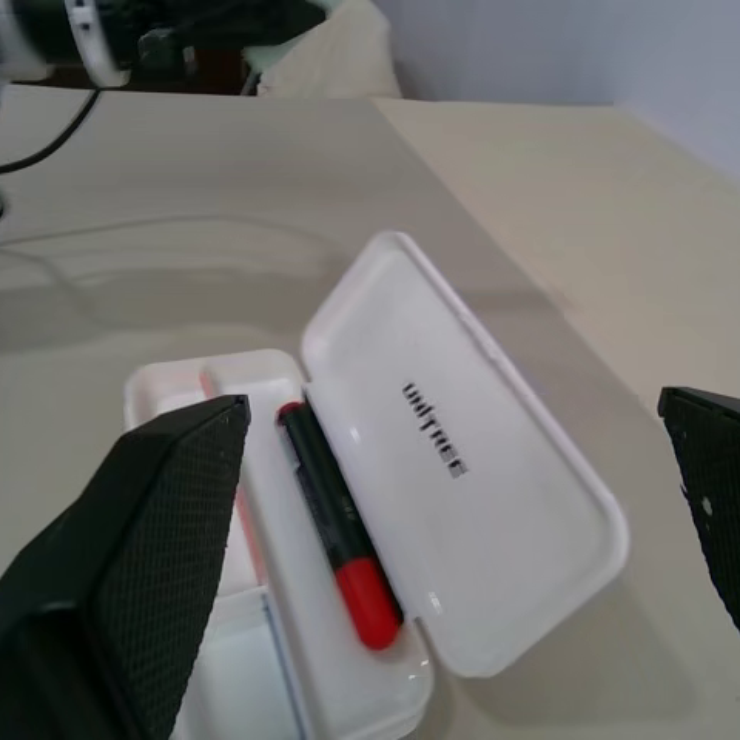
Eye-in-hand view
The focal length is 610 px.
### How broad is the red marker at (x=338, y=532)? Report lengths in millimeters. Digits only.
18

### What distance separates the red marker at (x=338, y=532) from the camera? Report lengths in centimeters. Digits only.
25.5

